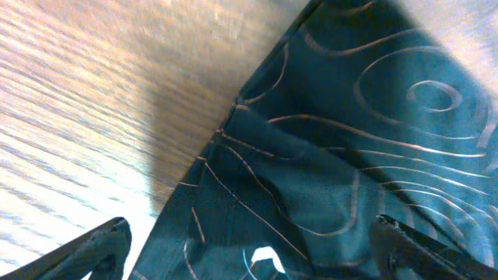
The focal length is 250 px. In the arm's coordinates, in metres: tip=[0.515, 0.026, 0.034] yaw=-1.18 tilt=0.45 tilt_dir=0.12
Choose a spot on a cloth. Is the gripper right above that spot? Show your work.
Cloth: pixel (355, 138)
Where the gripper would land: (239, 202)
Offset right in the image ~ 0.064 m
Offset up in the image ~ 0.034 m
Image right, in the arm's axes = (cos(yaw), sin(yaw)) = (cos(-1.18), sin(-1.18)) = (0.381, -0.925)
Image up, in the arm's axes = (-sin(yaw), cos(yaw)) = (0.925, 0.381)
Move = offset right * image right + offset up * image up = 0.064 * (0.381, -0.925) + 0.034 * (0.925, 0.381) = (0.056, -0.046) m
Goal = tip + move = (0.515, 0.026) + (0.056, -0.046) = (0.571, -0.020) m
Length of the move = sqrt(0.056**2 + (-0.046)**2) = 0.072 m
Lined up (within 0.02 m)? 0.072 >= 0.02, so no
